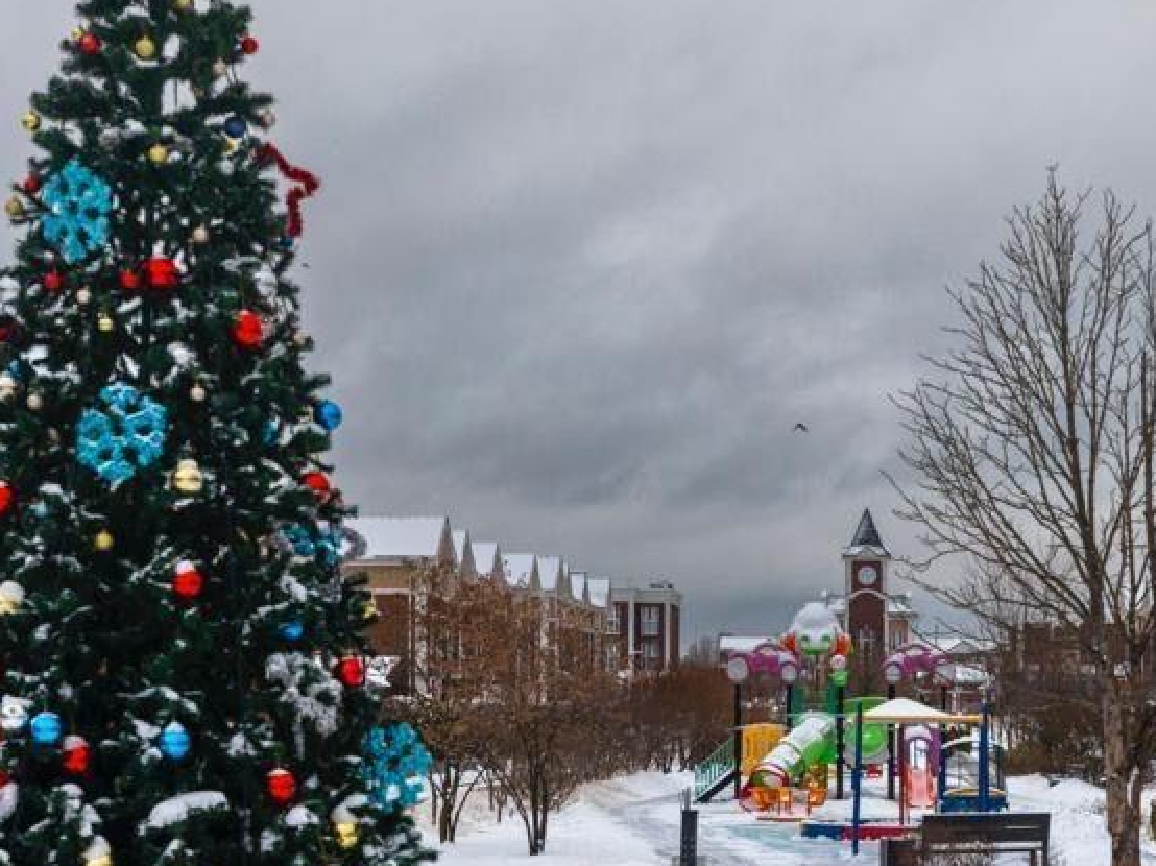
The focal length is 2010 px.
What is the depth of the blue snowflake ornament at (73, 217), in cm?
777.7
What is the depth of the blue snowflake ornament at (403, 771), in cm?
799.6
